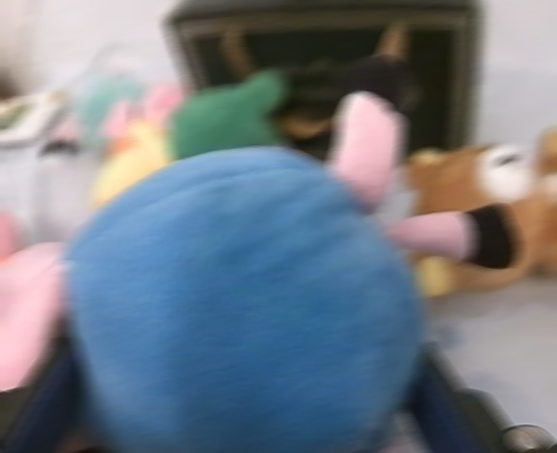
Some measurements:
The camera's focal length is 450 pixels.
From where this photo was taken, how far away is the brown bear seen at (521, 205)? Its depth is about 10.5in.
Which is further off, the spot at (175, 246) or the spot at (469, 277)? The spot at (469, 277) is further away.
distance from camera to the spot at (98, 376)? 3.4in or so.
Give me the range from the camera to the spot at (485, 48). The depth is 20.3in.
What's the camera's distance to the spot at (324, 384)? Close to 3.3in.
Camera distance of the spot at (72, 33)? 26.1in or so.
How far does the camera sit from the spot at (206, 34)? 14.4in, roughly.
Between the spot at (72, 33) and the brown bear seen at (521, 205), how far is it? Somewhere around 28.3in.
